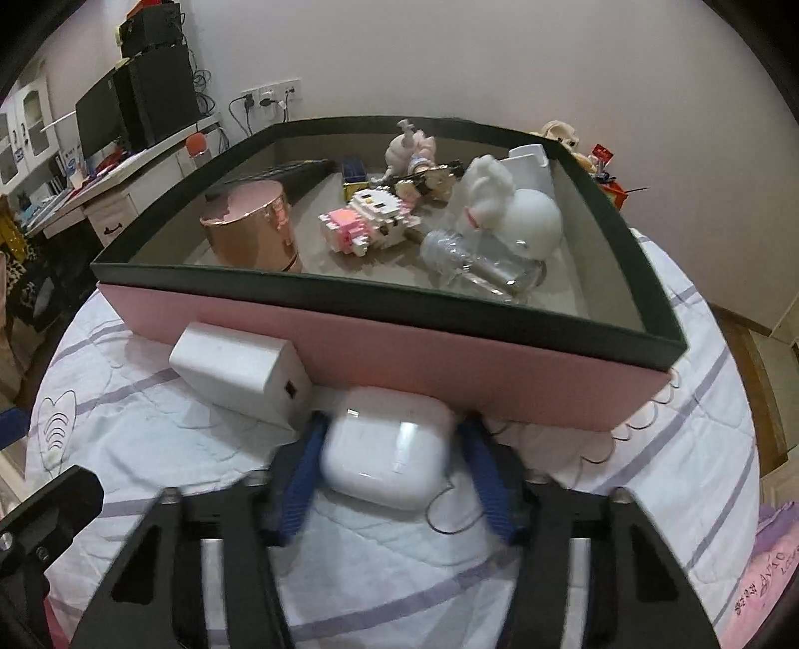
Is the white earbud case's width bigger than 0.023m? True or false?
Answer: true
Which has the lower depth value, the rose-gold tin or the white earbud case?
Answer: the white earbud case
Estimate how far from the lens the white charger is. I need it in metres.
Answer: 0.094m
